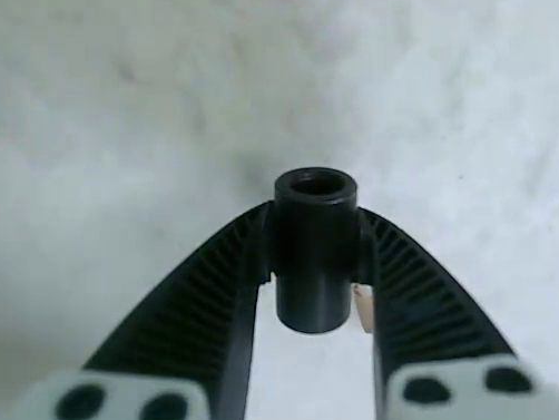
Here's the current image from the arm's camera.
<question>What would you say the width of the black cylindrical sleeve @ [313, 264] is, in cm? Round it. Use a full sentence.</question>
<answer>The physical width of the black cylindrical sleeve @ [313, 264] comes out to 2 cm.</answer>
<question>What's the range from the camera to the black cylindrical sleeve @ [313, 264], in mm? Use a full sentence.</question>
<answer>The z-distance from the camera to the black cylindrical sleeve @ [313, 264] is 122 mm.</answer>
